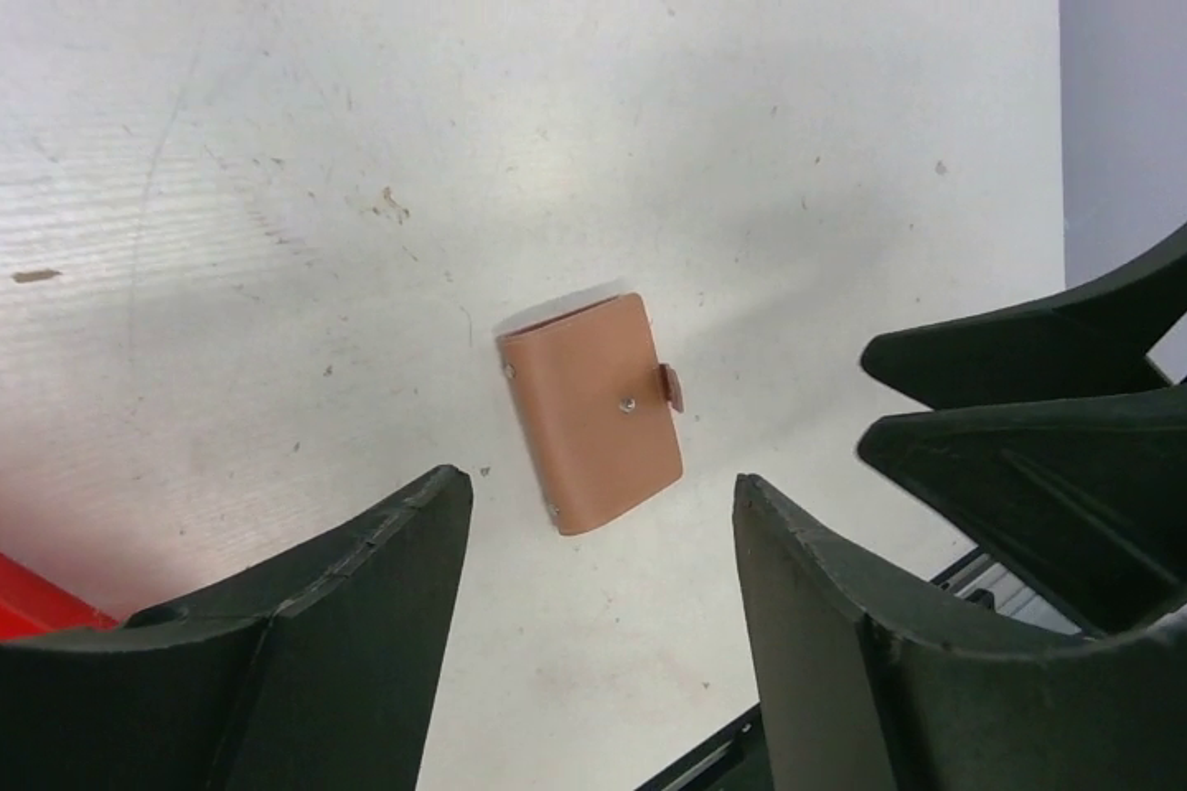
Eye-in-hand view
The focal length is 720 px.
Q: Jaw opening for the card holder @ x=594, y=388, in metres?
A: 0.085 m
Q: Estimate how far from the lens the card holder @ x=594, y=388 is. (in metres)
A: 0.354 m
